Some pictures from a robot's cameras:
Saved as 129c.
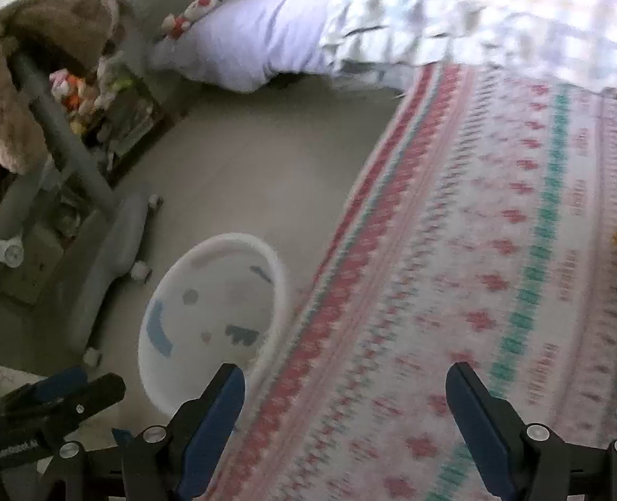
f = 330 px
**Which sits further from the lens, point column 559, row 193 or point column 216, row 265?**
point column 216, row 265

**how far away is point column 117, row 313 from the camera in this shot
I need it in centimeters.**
~86.9 cm

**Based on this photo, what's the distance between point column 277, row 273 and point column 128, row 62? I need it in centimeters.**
~150.5 cm

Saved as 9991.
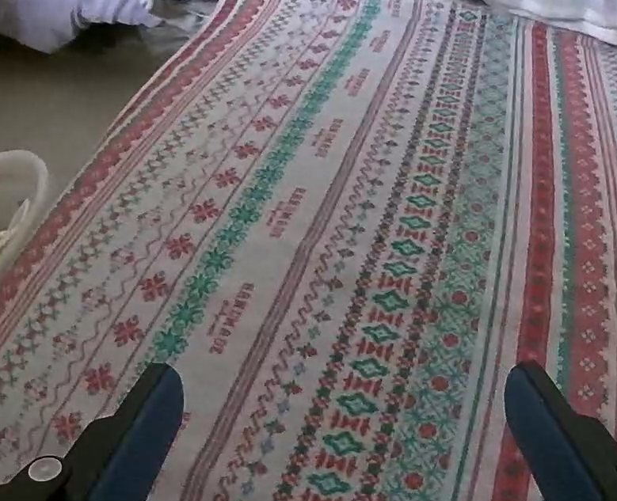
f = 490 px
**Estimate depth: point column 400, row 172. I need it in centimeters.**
~28.0 cm

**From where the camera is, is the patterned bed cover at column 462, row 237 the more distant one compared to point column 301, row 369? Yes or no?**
yes

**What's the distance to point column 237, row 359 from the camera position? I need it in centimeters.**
~21.2 cm

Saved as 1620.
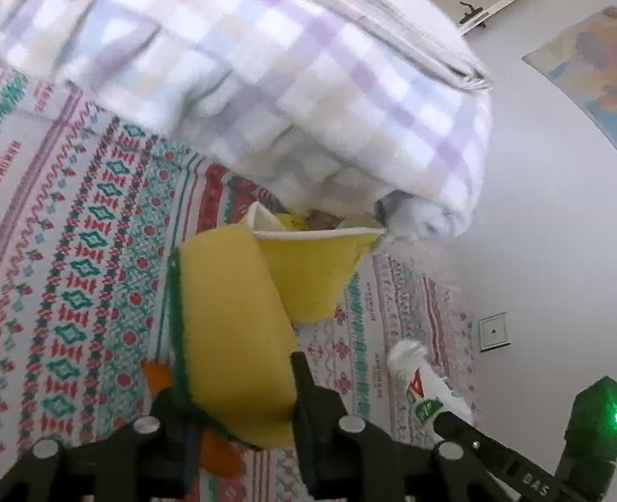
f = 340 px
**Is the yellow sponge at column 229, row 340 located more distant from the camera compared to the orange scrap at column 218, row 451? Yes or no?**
no

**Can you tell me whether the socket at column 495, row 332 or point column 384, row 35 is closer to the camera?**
point column 384, row 35

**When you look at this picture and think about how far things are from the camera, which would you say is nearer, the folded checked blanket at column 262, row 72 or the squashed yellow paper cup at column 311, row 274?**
the folded checked blanket

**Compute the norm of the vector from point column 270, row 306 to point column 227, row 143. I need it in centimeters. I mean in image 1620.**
~12.6 cm

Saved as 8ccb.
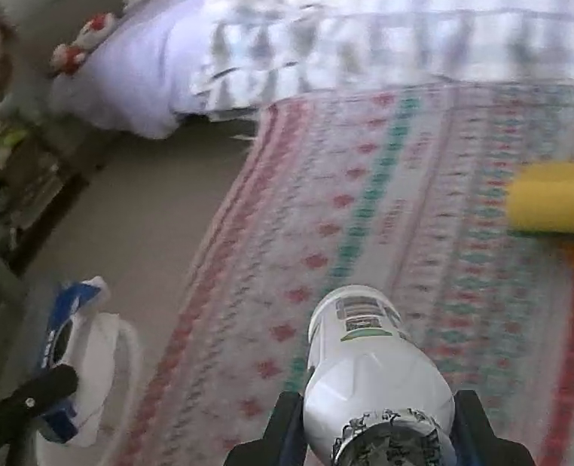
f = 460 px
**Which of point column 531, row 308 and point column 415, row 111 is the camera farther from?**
point column 415, row 111

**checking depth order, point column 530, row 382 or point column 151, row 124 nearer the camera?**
point column 530, row 382

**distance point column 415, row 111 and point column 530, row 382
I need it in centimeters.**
~25.0 cm

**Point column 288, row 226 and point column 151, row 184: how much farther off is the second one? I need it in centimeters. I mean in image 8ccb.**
~97.7 cm

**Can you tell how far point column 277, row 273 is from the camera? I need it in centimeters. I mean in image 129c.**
~26.9 cm

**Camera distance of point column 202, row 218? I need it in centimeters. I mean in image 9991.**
~27.5 cm

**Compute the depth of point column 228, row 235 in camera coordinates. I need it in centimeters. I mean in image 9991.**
~26.1 cm

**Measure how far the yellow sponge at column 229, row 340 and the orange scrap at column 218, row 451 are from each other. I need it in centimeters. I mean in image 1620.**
~8.9 cm

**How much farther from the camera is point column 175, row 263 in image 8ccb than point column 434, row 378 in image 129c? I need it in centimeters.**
85.3 cm

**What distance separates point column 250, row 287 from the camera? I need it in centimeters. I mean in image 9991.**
~23.7 cm

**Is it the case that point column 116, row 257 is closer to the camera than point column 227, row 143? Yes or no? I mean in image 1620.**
yes

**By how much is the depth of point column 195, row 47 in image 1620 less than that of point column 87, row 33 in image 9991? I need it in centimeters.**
105.5 cm

